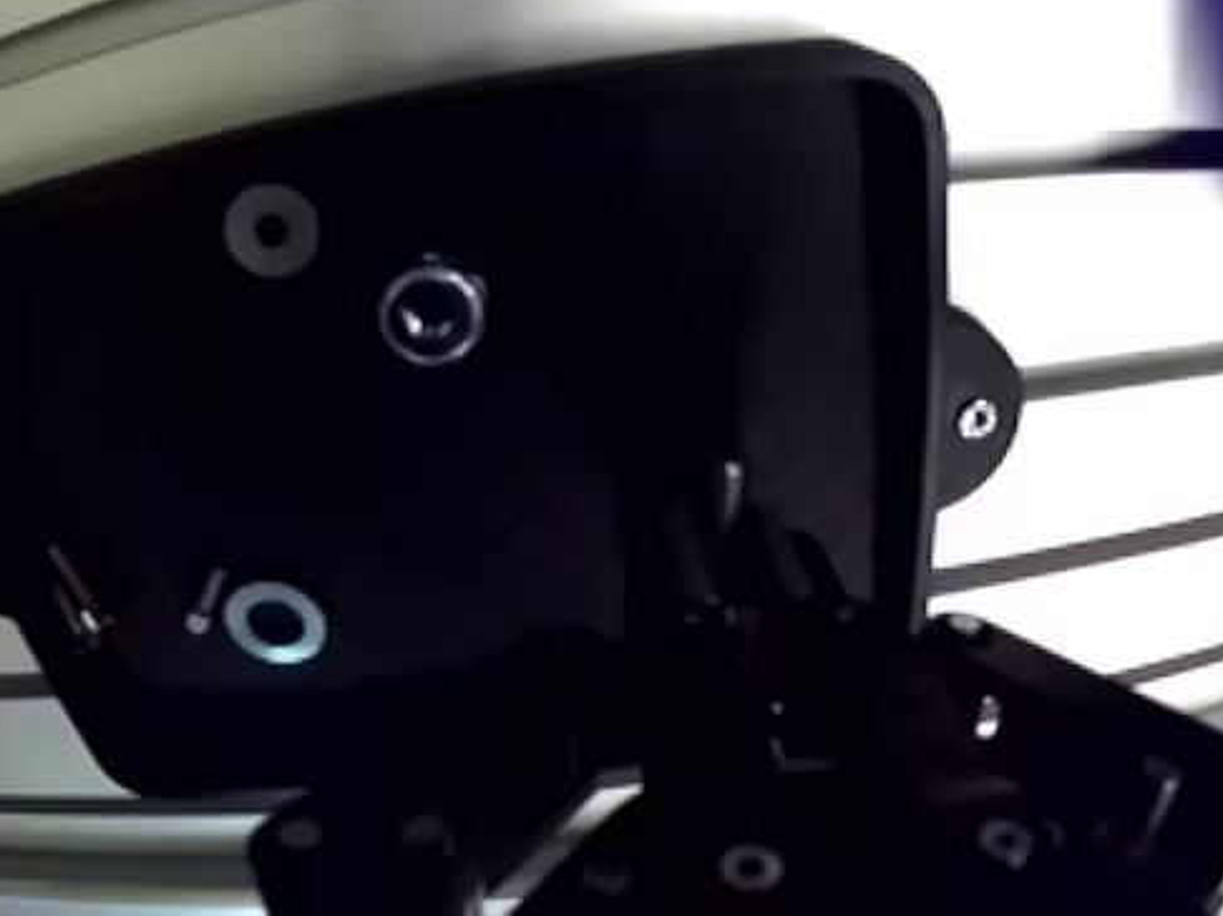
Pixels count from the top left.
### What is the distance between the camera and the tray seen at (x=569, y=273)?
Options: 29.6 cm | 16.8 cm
16.8 cm

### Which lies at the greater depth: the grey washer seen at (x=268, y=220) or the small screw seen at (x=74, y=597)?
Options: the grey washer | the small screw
the small screw

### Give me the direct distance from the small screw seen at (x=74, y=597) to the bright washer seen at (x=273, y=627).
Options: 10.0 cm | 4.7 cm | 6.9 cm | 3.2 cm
4.7 cm

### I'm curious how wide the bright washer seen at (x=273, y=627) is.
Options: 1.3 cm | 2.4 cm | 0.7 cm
2.4 cm

